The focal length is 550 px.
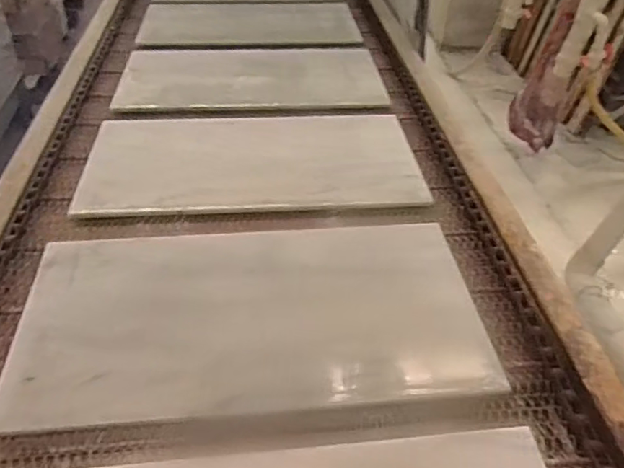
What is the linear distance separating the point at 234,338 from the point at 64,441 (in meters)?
0.23

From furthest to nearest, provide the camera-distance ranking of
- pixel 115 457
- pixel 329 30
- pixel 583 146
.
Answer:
pixel 583 146 > pixel 329 30 > pixel 115 457

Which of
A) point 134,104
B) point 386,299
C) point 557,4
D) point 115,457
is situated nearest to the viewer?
point 115,457

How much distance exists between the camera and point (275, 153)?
94.2 centimetres

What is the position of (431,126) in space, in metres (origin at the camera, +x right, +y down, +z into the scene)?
(0.245, -0.220, 1.125)

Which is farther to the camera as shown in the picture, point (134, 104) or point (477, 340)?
point (134, 104)

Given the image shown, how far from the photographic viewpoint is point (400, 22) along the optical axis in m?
1.52

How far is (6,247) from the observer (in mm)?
802

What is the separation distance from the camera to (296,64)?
1.29m

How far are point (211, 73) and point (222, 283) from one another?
2.126ft

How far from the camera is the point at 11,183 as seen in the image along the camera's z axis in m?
0.90

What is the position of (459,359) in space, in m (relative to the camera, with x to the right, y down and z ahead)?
(0.192, 0.162, 0.724)

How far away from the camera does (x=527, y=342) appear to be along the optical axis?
2.404 feet

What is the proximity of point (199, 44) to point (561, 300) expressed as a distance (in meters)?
1.03

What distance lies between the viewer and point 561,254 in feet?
6.37

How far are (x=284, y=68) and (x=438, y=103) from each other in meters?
0.36

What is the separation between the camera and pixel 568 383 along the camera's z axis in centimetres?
68.2

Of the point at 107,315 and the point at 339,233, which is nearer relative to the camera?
the point at 107,315

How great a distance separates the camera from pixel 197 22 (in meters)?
1.46

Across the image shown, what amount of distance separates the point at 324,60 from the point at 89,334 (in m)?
0.87

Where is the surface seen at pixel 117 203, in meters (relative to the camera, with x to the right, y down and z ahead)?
(-0.313, -0.049, 0.880)

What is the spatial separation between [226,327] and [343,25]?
998 millimetres

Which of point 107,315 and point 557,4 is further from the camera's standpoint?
point 557,4
